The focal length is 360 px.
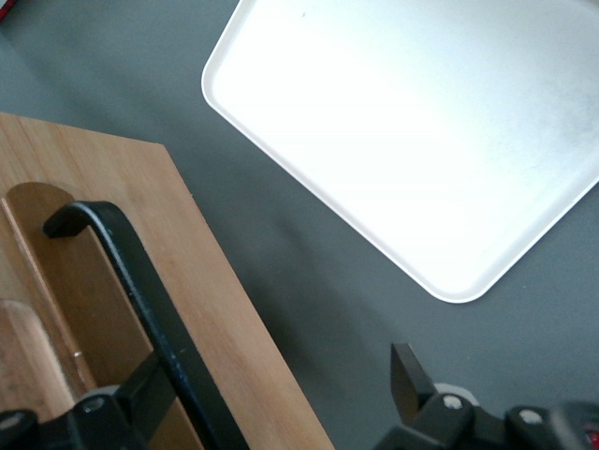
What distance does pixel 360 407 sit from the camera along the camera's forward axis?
15.76 inches

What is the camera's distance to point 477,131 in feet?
1.073

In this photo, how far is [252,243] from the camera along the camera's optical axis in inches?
16.87

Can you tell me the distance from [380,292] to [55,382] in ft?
0.967

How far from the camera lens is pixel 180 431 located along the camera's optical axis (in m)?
0.146

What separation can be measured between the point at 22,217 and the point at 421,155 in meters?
0.311

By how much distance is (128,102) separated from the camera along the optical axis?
0.475 meters

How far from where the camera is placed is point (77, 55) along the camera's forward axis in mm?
500

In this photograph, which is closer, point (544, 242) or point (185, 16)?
point (544, 242)

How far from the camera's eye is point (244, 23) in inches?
15.80

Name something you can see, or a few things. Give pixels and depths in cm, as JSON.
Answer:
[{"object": "handle", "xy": [131, 281], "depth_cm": 13.0}]

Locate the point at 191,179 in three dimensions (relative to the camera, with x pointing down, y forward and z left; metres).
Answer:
(-0.057, 0.450, 0.140)

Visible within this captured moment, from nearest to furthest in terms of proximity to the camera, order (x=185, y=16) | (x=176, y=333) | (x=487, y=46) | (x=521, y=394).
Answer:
(x=176, y=333) < (x=487, y=46) < (x=521, y=394) < (x=185, y=16)

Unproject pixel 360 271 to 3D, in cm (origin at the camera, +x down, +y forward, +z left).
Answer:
(4.9, 38.3, -6.0)

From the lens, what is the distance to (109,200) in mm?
203

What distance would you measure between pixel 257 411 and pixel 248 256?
25.5 cm

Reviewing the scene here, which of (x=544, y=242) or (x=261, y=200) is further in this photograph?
(x=261, y=200)

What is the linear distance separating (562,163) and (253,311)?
0.938 ft
